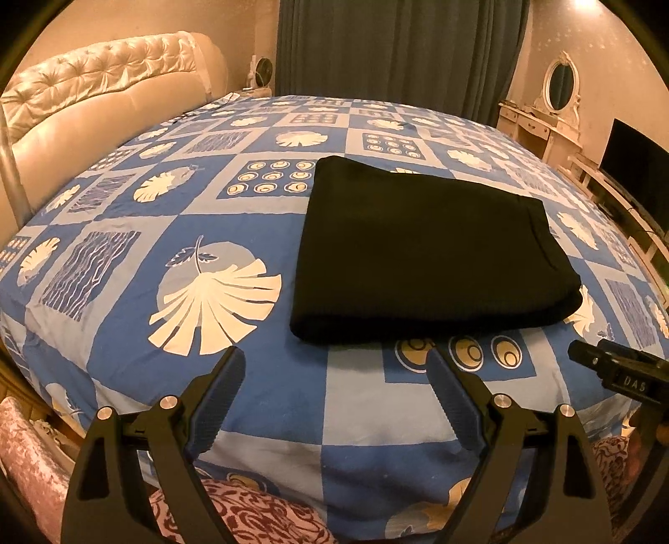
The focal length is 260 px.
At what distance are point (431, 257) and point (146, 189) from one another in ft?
1.560

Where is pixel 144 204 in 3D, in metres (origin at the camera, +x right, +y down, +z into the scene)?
(-0.309, -0.125, 0.319)

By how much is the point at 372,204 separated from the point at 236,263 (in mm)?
139

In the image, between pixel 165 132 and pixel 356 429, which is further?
pixel 165 132

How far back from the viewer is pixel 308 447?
5.06 inches

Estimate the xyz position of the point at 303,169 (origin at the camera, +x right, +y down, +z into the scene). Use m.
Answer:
(-0.051, -0.183, 0.395)

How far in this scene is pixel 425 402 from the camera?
14.9 centimetres

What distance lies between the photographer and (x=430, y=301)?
0.541 feet

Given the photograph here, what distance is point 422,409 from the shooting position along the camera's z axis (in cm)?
14.6

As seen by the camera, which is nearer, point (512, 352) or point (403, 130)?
point (512, 352)

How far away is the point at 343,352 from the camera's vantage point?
0.172 meters

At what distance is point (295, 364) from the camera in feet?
0.537

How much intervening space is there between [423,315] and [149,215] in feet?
1.229

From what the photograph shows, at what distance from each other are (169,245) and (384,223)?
23.2 centimetres

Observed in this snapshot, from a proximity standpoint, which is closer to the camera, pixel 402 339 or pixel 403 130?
pixel 402 339

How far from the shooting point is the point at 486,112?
2.138 meters

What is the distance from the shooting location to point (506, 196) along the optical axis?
0.252m
